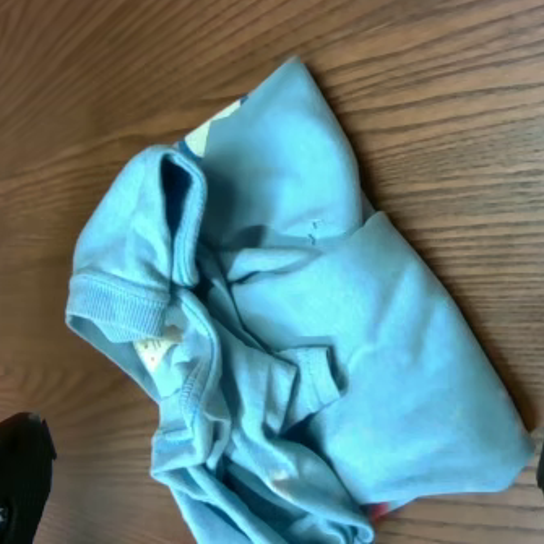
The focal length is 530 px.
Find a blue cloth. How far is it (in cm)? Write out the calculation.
Location: (259, 299)
Opposite edges: (154, 146), (372, 502)
Size in pixels = sqrt((372 - 154)**2 + (502 - 146)**2) = 417 px
Physical size ~ 17.9 cm
Depth = focal length * physical size / size in pixels = 530 * 17.9 / 417 = 22.8 cm
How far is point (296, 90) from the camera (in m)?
0.238
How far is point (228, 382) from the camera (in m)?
0.227
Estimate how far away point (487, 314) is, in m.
0.218
